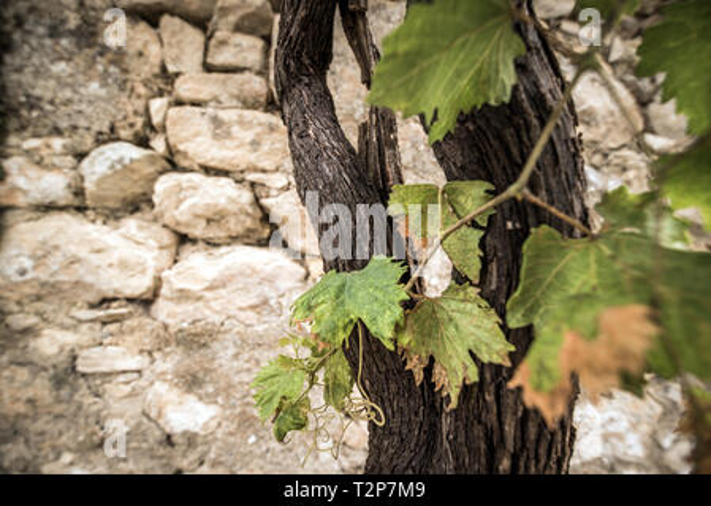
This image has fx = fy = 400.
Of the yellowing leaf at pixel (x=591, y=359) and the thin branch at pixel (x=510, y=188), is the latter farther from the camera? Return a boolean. true
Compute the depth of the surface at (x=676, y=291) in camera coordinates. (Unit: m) Roughly 0.268 m from the viewpoint.
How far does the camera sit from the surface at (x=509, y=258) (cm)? The surface at (x=509, y=258) sits about 46.3 cm away.
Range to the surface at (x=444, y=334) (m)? 0.440 m, roughly.
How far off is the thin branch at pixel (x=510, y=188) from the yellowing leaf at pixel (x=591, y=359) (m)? Around 0.149 m, point to point.
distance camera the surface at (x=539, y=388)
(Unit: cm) 27.1 cm, roughly.
